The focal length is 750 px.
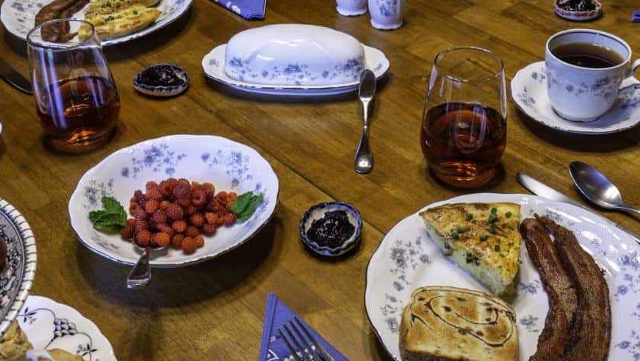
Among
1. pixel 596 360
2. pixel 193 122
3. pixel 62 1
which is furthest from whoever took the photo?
pixel 62 1

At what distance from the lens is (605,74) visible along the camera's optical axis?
1.01 metres

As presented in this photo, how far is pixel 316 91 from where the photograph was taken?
1.15 meters

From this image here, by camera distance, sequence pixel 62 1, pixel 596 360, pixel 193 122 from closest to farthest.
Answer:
pixel 596 360 → pixel 193 122 → pixel 62 1

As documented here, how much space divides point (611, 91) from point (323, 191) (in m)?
0.43

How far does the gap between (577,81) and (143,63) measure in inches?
27.5

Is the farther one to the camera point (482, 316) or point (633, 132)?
point (633, 132)

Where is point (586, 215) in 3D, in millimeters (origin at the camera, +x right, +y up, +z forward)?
(322, -43, 896)

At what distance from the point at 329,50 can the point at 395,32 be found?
22cm

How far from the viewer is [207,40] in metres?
1.32

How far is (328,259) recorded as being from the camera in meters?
0.90

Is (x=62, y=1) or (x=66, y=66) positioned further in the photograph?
(x=62, y=1)

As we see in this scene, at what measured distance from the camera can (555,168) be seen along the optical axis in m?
1.02

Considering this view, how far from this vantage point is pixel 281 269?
0.89m

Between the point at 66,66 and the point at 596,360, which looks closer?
the point at 596,360

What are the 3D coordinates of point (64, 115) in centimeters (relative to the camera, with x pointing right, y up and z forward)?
(-35, 9, 104)

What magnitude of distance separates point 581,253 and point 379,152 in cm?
32

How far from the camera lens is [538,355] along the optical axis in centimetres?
76

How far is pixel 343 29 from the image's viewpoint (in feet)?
4.32

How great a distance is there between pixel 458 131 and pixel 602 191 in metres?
0.20

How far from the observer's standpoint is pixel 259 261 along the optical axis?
90 centimetres

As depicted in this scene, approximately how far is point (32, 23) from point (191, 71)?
323 mm

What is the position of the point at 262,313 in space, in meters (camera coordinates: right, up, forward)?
(-0.06, -0.15, 0.84)
